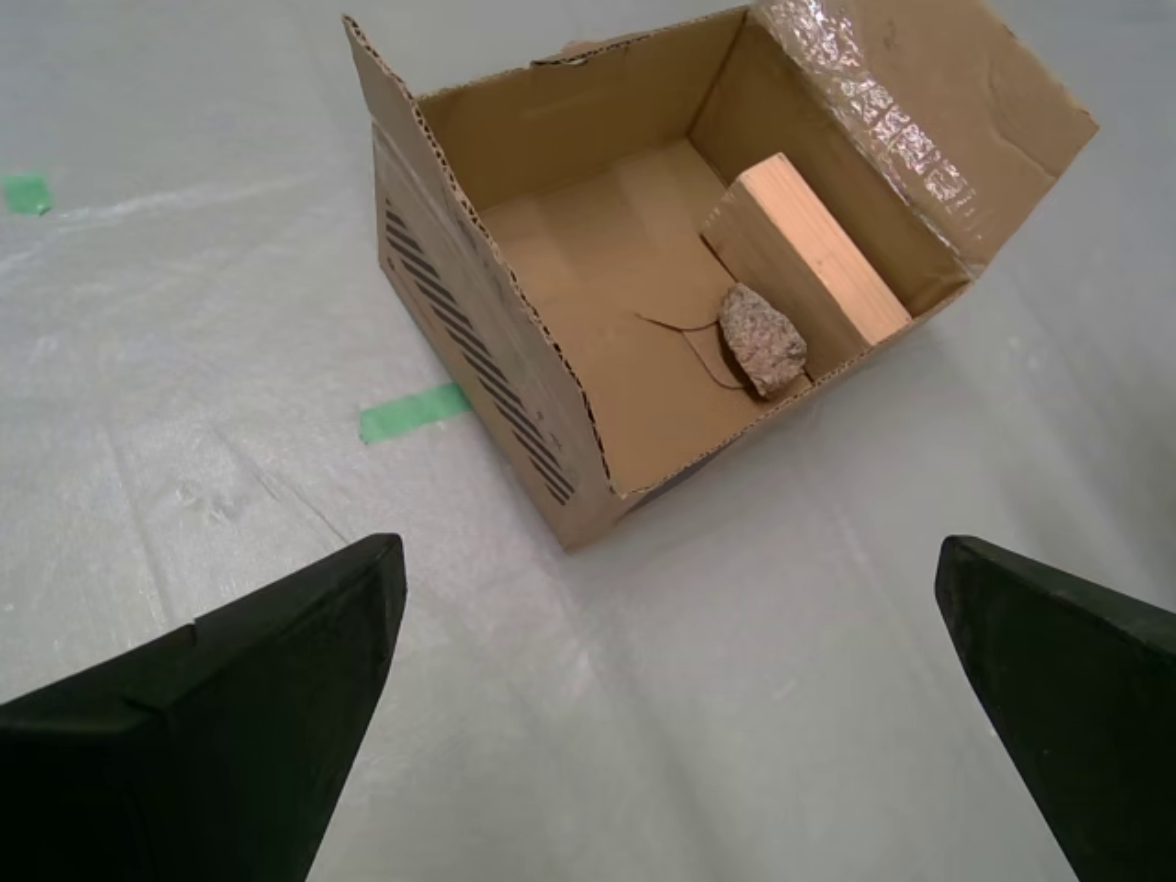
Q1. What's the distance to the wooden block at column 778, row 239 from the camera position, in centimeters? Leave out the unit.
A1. 41.8

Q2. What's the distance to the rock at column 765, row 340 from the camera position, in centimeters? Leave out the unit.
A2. 43.0

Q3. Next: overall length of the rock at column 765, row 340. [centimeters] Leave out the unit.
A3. 6.6

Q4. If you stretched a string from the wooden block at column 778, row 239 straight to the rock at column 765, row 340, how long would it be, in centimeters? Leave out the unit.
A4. 5.8

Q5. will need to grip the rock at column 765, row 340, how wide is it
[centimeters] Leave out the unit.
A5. 3.9

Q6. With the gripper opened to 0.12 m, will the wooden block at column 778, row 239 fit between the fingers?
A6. yes

